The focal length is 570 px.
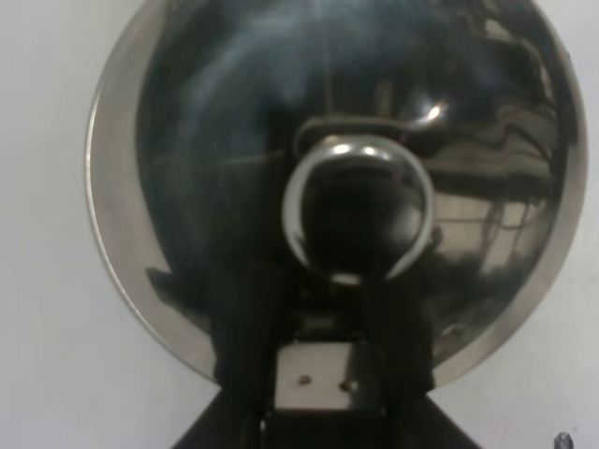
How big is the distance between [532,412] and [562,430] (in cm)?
1.4

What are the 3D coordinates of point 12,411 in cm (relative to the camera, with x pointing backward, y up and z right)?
(-34.2, -11.0, -17.4)

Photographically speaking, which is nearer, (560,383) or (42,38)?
(560,383)

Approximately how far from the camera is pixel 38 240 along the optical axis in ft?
1.179

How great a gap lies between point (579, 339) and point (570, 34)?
135 millimetres

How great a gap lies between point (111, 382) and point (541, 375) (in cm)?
25.5

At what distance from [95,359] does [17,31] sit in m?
0.221

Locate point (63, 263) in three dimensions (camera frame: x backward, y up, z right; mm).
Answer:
(-361, -23, -152)

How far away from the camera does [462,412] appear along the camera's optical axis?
28.9 centimetres

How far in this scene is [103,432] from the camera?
0.365 metres

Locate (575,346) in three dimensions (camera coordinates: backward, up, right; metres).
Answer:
(-0.254, -0.053, 0.120)

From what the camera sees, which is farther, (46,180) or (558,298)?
(46,180)

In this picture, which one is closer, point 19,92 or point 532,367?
point 532,367

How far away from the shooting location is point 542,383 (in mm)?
263

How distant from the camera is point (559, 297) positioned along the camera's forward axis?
0.852 ft

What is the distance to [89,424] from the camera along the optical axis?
36.3 centimetres

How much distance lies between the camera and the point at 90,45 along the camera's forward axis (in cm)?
37.3

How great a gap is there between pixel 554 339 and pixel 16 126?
0.337 metres

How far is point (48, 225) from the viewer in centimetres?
36.1

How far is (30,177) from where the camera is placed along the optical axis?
364 mm

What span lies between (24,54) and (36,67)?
13 mm
